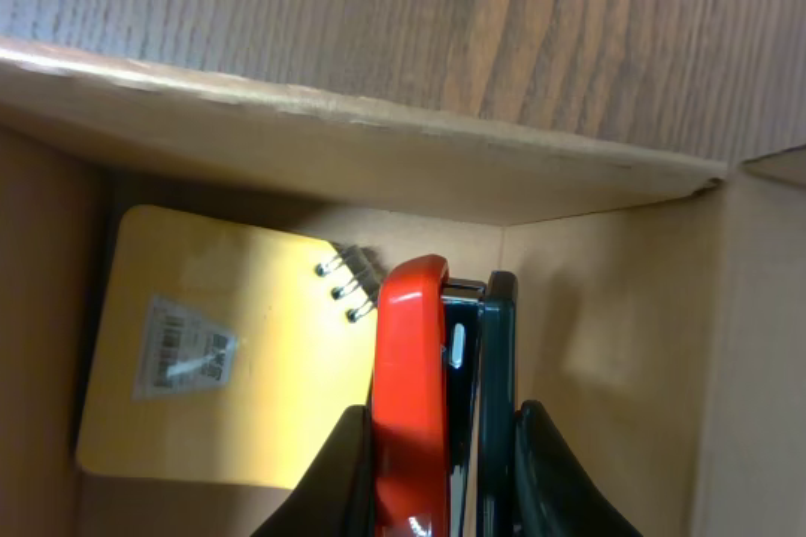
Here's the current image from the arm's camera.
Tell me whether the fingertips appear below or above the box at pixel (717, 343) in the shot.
below
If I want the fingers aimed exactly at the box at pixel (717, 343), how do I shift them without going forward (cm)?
5 right, then 2 up
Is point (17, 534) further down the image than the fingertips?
yes
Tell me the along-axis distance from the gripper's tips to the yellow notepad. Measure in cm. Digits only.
5
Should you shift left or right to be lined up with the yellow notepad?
left
